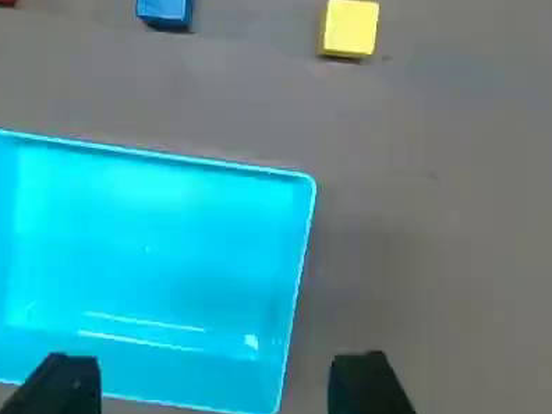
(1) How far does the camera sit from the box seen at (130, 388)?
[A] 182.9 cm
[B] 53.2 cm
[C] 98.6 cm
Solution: [B]
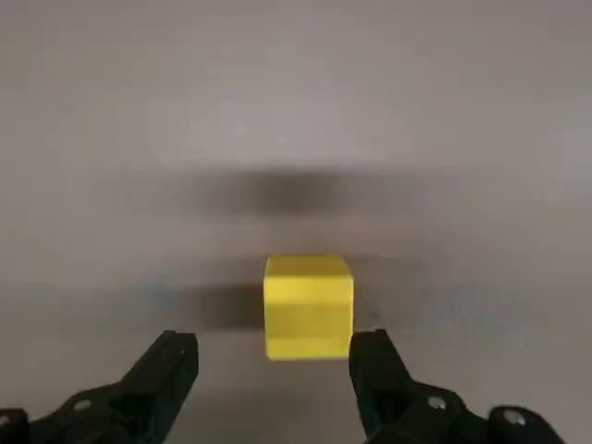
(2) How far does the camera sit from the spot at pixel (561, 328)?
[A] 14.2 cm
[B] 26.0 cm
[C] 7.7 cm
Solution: [B]
